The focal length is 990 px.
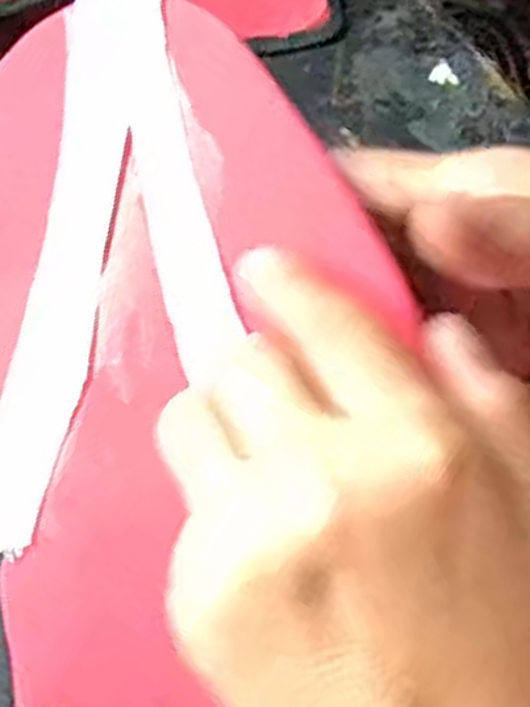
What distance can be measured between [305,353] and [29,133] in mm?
127

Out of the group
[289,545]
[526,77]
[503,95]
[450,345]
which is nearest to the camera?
[289,545]

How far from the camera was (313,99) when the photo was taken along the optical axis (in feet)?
1.366

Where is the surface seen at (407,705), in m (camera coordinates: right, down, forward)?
(0.027, 0.067, 0.200)

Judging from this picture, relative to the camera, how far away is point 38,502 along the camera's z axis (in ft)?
1.007

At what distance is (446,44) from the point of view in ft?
1.401

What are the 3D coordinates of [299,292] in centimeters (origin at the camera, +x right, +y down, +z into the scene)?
(0.8, -1.5, 24.6)

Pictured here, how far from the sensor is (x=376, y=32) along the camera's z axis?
1.424ft

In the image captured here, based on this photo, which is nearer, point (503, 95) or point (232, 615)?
point (232, 615)

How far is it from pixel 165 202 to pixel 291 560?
12.4 centimetres

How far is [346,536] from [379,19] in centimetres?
30.4

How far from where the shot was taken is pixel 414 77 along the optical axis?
16.59 inches

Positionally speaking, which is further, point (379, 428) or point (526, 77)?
point (526, 77)

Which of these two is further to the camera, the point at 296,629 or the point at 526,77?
the point at 526,77

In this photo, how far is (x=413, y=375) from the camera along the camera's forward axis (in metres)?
0.221

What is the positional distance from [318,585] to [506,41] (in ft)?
3.685

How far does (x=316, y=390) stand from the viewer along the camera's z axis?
0.223 metres

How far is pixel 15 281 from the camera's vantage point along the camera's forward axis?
0.314m

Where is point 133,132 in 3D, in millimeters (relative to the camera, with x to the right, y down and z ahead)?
(-38, -65, 285)

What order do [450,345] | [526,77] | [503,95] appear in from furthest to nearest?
[526,77]
[503,95]
[450,345]

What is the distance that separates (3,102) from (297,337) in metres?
0.132

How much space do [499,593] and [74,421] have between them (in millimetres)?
146

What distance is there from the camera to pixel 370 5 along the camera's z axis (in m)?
0.439
